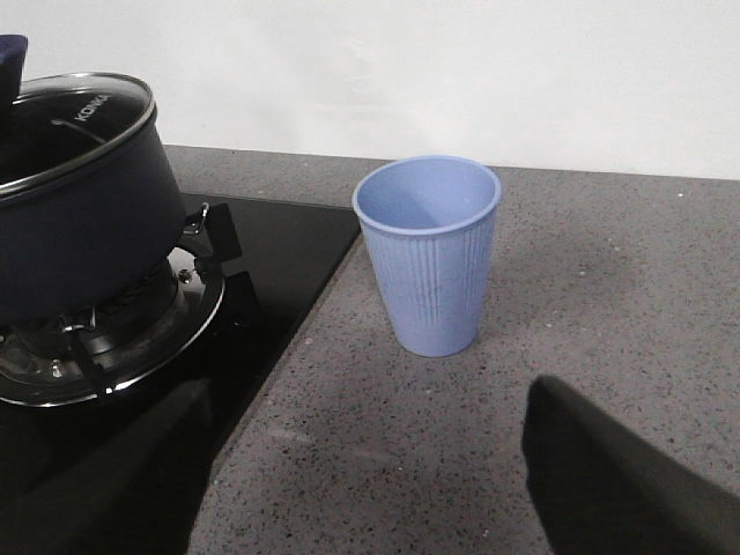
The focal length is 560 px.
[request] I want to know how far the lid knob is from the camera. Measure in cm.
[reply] 31.6
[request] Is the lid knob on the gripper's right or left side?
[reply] left
